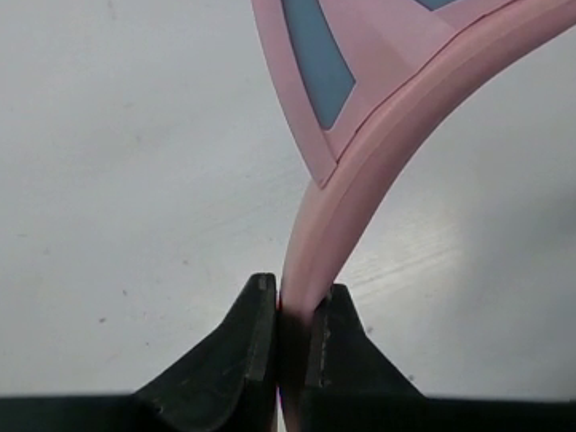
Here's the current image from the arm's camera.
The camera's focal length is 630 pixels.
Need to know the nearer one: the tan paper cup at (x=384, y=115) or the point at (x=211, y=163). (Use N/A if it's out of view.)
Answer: N/A
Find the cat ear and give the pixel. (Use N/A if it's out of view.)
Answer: (x=351, y=0)
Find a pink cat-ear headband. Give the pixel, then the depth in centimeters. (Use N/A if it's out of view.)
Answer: (x=410, y=117), 10.6cm
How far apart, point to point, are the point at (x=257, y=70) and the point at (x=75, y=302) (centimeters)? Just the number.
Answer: 20.9
